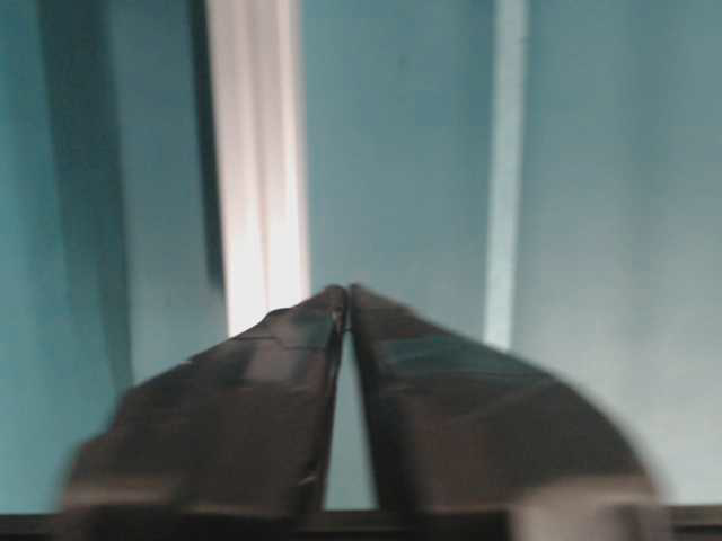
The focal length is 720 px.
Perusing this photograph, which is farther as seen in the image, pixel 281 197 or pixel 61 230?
pixel 61 230

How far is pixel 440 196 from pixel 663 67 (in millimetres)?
116

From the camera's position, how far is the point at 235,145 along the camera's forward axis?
27.9 cm

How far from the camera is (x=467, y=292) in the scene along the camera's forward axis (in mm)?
354

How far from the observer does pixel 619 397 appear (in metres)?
0.363

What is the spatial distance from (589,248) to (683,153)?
0.060m

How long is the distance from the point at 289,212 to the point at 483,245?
0.357 feet

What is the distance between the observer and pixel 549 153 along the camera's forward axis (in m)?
0.337

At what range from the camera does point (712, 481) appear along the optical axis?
37.0 cm

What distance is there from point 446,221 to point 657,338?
0.120 m

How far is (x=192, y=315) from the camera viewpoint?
364mm

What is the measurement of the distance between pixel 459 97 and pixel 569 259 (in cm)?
9.5

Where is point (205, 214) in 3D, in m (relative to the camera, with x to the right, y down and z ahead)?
(-0.069, -0.025, 0.351)

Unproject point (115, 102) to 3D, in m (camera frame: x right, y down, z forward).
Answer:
(-0.110, -0.078, 0.341)

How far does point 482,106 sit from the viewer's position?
13.15 inches

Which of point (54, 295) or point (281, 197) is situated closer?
point (281, 197)

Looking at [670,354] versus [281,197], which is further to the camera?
[670,354]

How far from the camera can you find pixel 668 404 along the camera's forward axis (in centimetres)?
36.2

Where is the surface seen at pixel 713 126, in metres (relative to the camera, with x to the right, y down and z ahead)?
(0.169, -0.064, 0.330)

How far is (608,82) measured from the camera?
32.8 centimetres

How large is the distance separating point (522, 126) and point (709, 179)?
9.1 cm
